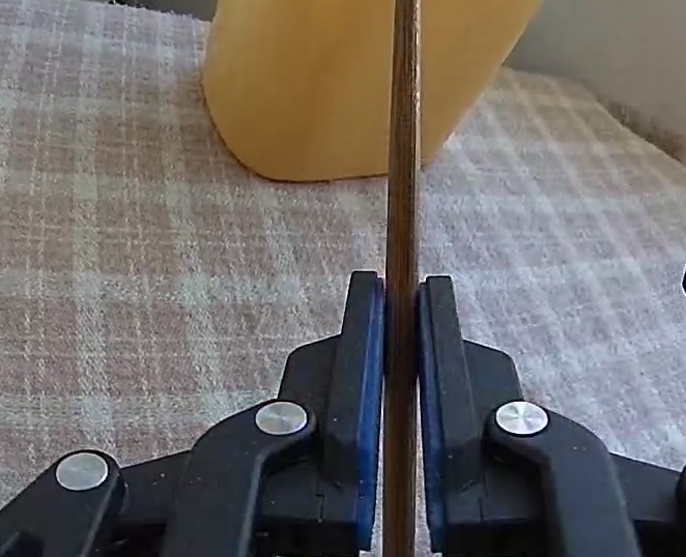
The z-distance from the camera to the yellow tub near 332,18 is 8.2 inches.
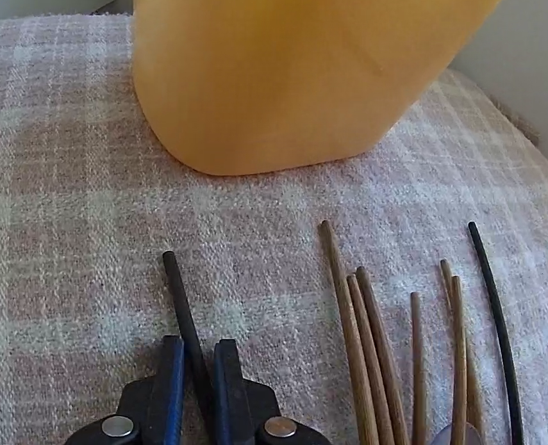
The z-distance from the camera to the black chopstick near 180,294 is 4.7 inches.
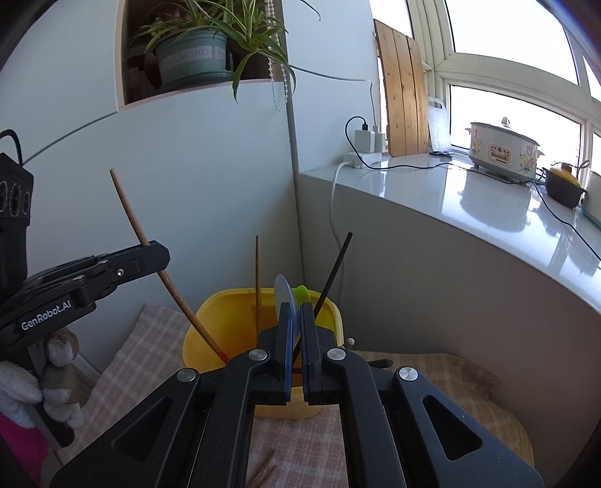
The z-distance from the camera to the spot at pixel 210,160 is 13.9 inches.
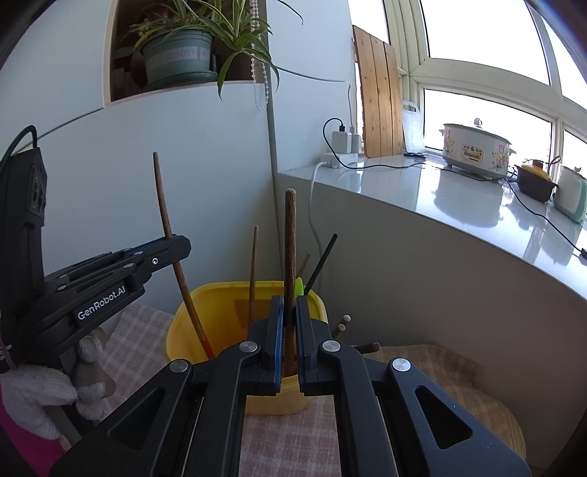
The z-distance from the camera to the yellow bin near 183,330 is 7.3 inches.
